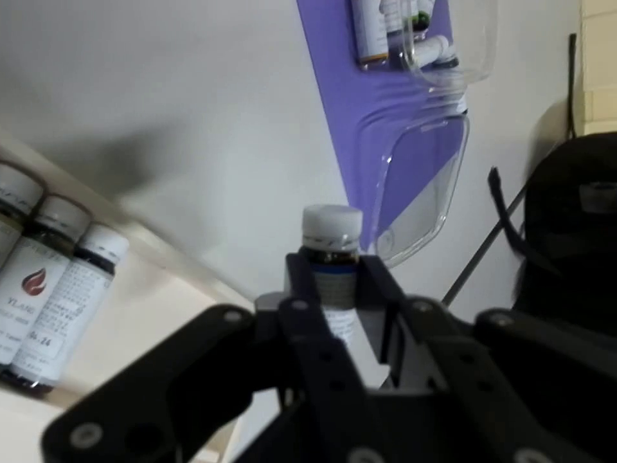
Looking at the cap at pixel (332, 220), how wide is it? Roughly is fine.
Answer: 2 cm.
